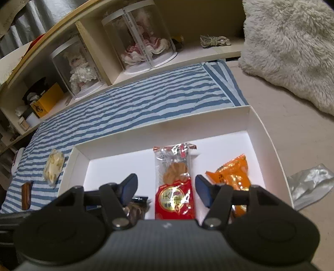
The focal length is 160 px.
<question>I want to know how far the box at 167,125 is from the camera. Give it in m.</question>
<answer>Approximately 0.232 meters</answer>
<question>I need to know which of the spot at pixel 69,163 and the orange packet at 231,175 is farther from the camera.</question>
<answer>The spot at pixel 69,163</answer>
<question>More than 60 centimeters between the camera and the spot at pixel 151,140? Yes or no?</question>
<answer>No</answer>
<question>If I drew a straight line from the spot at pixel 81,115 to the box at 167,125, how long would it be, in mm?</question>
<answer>Approximately 319 millimeters</answer>
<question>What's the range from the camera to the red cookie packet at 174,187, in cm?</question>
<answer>Approximately 17.6 centimeters</answer>
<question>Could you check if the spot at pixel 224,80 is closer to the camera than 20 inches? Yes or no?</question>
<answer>Yes</answer>
